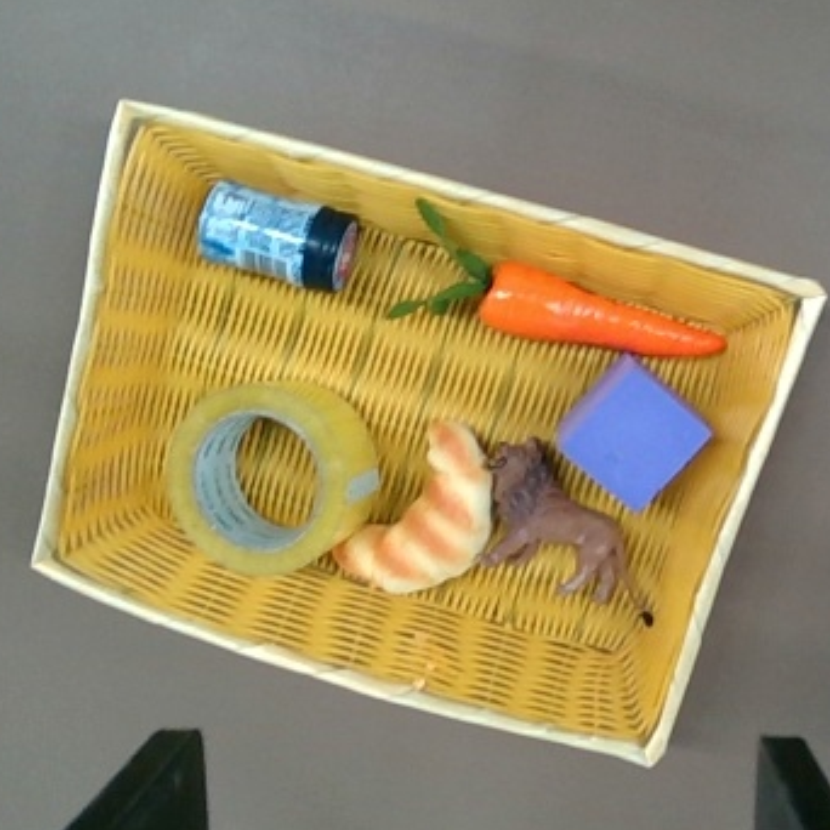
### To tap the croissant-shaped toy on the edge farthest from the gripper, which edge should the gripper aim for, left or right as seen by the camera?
left

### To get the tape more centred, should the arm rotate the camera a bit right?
no

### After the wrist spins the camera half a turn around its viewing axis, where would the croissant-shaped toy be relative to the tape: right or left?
left

